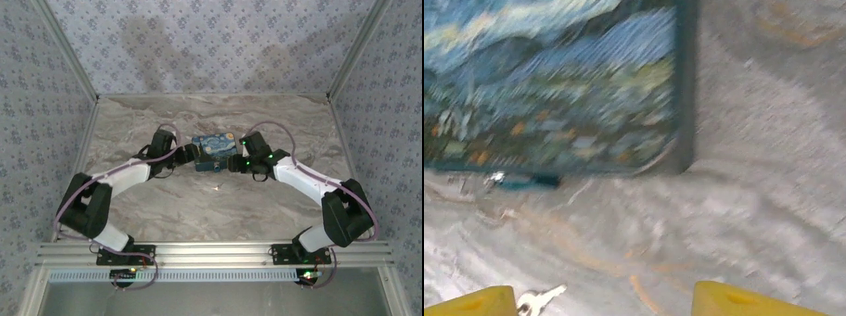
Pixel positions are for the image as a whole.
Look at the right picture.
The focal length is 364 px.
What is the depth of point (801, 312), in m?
0.072
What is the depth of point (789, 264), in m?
0.158
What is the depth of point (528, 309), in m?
0.201
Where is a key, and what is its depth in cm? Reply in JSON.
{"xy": [539, 298], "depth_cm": 19.9}
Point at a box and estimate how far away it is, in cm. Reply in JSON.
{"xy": [507, 62], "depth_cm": 12.4}
